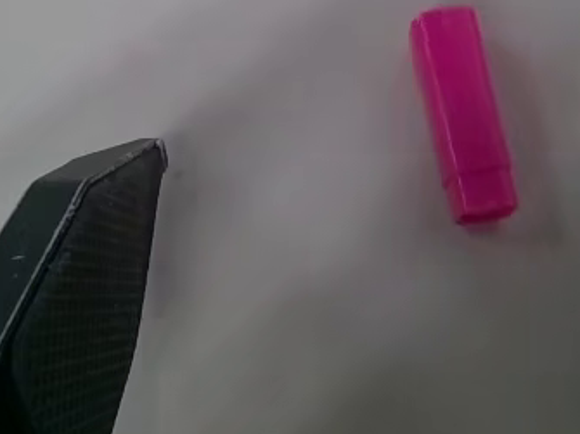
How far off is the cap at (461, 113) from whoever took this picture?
9.9 cm, roughly.
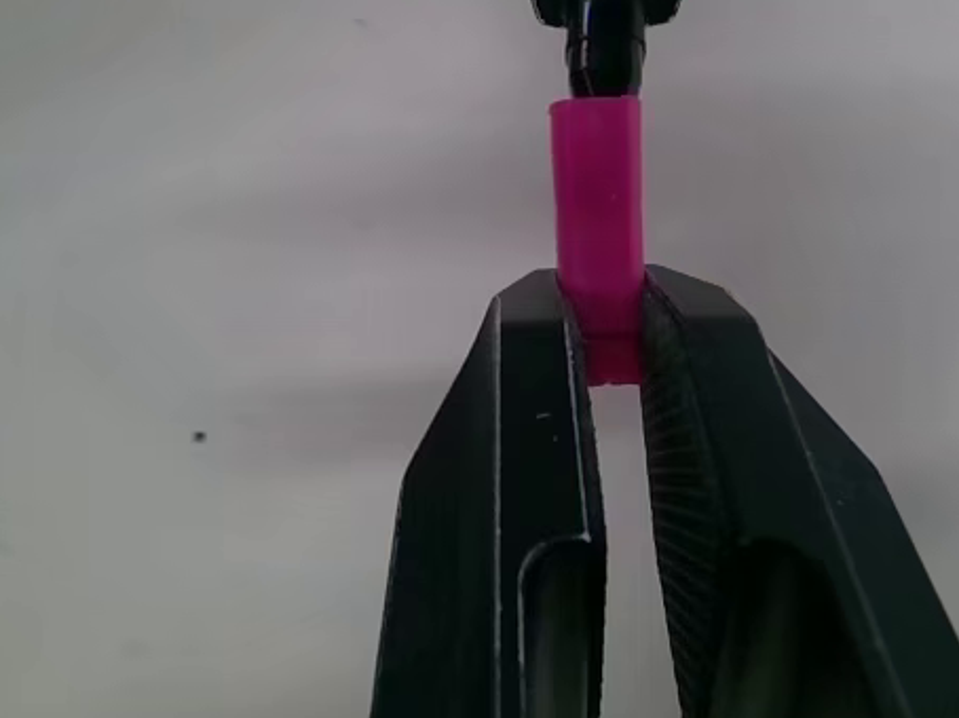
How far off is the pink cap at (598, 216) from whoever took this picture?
9.1 cm, roughly.
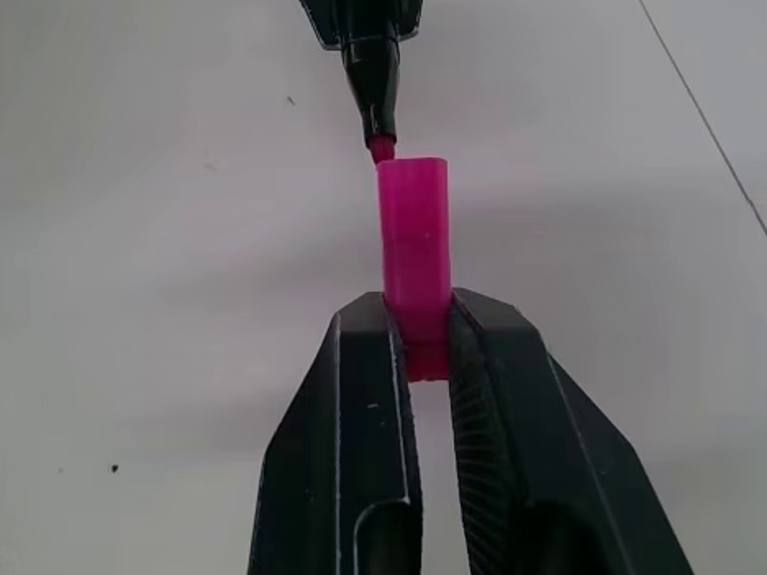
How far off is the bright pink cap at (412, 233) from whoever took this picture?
9.4 cm, roughly.
